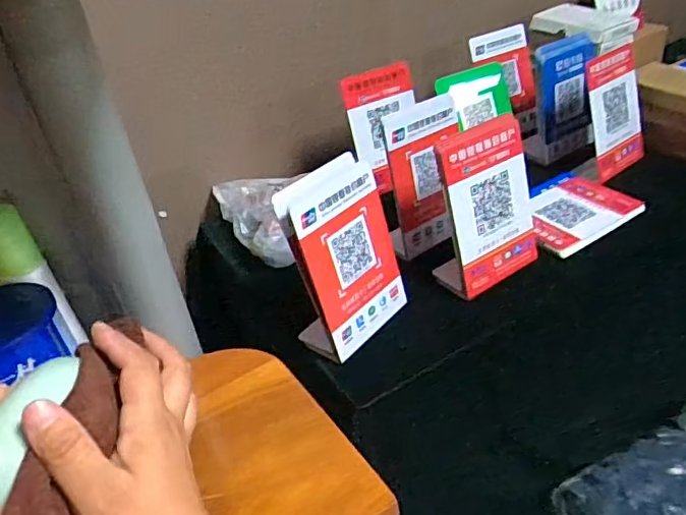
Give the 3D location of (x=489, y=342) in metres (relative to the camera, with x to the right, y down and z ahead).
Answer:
(0.303, 0.176, 1.194)

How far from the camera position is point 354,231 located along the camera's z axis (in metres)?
0.547

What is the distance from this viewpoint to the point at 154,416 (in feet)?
1.001

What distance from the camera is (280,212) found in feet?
1.638

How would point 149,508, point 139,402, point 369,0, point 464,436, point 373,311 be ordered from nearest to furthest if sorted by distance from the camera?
point 149,508
point 139,402
point 373,311
point 369,0
point 464,436

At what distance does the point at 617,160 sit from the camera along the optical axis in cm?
80.1

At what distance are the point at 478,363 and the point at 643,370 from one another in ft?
1.041

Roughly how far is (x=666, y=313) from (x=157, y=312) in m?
0.954

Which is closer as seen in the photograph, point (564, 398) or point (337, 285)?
point (337, 285)

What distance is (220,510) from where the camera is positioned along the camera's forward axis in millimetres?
432

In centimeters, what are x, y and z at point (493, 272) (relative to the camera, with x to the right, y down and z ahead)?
(16.3, 1.6, 62.7)

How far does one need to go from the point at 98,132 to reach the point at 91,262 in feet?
0.452

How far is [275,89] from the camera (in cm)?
77.7

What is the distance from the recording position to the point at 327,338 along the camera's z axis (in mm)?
547

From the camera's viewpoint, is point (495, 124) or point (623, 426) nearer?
point (495, 124)

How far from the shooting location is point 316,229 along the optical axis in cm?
50.9

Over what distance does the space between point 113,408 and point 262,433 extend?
0.667 feet

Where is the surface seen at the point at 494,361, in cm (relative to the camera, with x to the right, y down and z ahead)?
(31.3, 21.6, 119.4)

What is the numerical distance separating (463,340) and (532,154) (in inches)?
19.82

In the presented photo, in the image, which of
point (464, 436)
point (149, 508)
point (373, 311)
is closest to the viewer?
point (149, 508)

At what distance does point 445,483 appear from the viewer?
1256 mm

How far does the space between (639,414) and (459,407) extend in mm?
356

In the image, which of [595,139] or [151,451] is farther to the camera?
[595,139]
